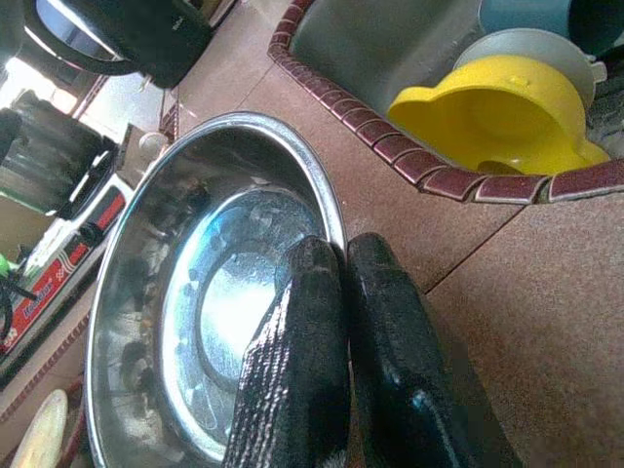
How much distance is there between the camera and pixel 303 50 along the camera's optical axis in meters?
0.39

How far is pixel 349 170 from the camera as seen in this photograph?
0.576ft

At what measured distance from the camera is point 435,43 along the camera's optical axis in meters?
0.42

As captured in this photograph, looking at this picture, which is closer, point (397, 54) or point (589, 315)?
point (589, 315)

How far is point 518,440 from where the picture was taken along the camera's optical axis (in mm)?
81

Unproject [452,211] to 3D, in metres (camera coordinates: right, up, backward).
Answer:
(0.044, 0.005, -0.121)

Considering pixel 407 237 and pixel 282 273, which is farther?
pixel 407 237

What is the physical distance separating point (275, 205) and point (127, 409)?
0.357 ft

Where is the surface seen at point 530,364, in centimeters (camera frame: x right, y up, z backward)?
(4.9, -3.0, -8.6)

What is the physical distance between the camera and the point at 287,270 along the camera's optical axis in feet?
0.26

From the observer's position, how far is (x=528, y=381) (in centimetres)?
8.5

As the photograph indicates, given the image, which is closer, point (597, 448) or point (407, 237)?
point (597, 448)

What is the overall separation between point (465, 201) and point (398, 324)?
70mm

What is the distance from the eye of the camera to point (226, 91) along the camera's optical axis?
16.42 inches

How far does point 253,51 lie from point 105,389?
363 mm

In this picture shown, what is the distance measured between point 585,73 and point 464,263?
21.3 cm

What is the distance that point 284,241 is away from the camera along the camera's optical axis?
158mm

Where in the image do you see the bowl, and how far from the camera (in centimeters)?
[215,292], 18.1 centimeters
